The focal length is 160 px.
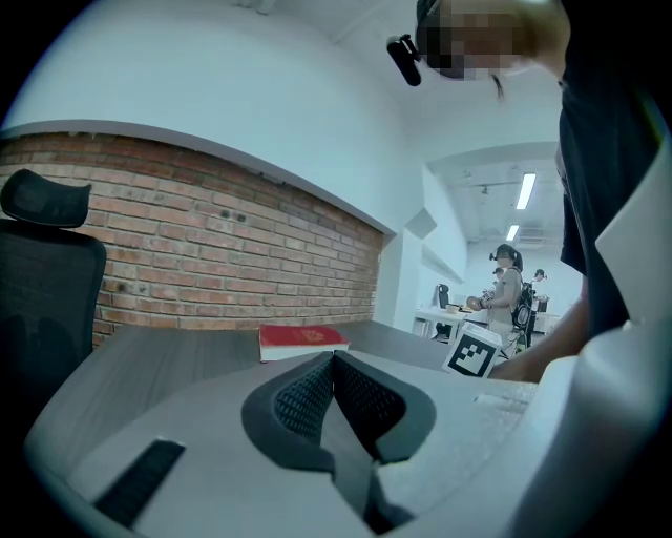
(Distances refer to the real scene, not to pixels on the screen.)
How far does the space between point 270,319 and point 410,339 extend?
698 millimetres

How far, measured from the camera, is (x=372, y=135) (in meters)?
0.960

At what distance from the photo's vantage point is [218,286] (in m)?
0.582

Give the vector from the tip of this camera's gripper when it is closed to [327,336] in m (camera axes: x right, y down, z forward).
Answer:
(-0.038, 0.180, 0.412)

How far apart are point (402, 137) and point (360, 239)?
4.123ft

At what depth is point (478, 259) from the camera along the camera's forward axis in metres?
4.147

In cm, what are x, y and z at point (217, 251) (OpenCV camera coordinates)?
(-49.4, -7.5, 57.5)

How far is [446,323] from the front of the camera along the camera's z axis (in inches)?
54.13

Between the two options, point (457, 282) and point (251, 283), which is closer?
point (251, 283)

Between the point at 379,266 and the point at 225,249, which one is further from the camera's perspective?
the point at 379,266

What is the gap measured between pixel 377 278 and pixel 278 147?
1.129 metres

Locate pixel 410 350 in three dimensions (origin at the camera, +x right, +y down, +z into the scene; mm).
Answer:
(305, 333, 575)

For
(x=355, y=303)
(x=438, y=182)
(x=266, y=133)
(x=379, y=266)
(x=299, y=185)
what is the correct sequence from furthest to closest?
1. (x=438, y=182)
2. (x=379, y=266)
3. (x=355, y=303)
4. (x=299, y=185)
5. (x=266, y=133)

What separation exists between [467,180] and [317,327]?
3.487 meters

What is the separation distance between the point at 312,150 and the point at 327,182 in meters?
0.176

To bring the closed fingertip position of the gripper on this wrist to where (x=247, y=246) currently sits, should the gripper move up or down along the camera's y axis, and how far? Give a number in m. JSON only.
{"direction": "up", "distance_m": 0.157}

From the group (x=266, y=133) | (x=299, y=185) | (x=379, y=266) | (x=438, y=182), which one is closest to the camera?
(x=266, y=133)

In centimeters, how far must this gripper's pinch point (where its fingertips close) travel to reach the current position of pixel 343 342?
43.3

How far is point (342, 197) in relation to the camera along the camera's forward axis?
82.0 cm

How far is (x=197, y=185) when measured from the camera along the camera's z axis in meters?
0.489

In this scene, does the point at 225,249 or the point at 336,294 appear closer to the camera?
the point at 225,249

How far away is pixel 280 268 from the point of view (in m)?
0.766

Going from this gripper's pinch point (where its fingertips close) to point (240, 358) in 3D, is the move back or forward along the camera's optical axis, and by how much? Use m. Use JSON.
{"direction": "forward", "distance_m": 0.250}

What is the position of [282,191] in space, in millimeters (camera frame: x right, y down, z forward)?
(-270, -398, 743)

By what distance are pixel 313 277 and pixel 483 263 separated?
5.804 meters

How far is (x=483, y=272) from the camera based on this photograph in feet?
13.074

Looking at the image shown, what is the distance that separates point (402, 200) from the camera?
1.195 meters
